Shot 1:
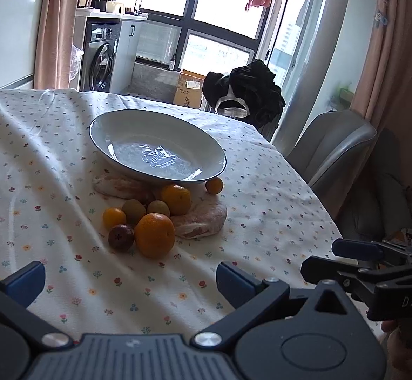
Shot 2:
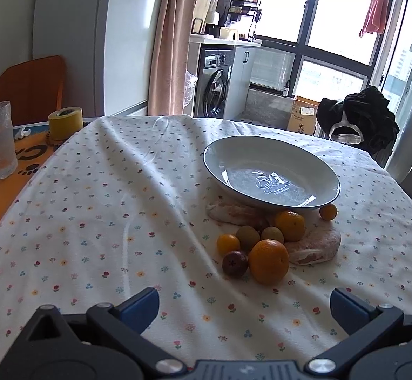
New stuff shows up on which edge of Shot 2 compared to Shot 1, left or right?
Left

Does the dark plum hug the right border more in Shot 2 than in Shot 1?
Yes

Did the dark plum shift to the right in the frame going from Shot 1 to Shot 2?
Yes

